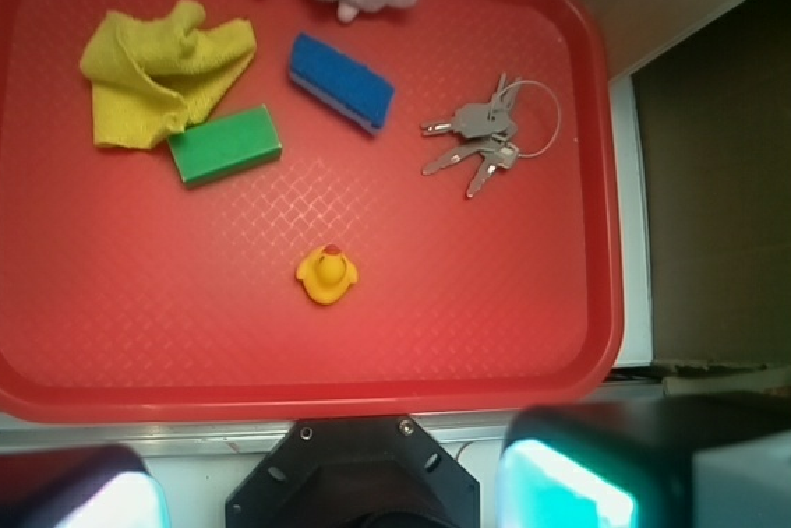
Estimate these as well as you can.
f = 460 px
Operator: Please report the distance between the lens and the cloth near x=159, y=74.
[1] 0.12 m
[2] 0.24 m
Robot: 2
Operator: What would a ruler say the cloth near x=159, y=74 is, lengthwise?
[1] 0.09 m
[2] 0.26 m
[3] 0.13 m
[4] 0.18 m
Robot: 1
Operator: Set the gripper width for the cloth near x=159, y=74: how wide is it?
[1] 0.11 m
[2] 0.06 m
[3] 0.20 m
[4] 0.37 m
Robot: 2
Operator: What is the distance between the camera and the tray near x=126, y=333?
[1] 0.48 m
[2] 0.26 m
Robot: 2
